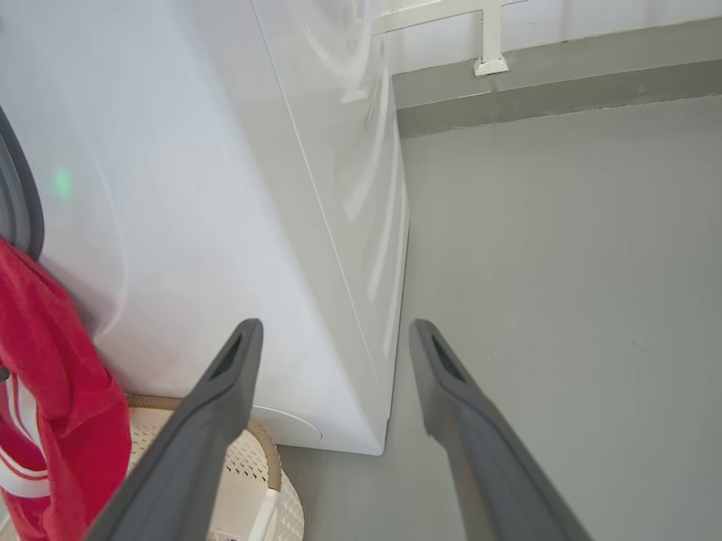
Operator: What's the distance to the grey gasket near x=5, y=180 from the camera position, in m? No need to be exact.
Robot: 0.20 meters
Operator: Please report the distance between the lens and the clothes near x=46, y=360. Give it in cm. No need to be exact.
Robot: 26 centimeters
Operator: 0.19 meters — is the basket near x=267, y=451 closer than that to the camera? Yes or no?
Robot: no
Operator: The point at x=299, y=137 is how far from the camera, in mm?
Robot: 203 millimeters
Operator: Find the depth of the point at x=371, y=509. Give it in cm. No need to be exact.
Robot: 38 centimeters
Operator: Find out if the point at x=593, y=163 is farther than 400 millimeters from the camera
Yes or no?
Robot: yes
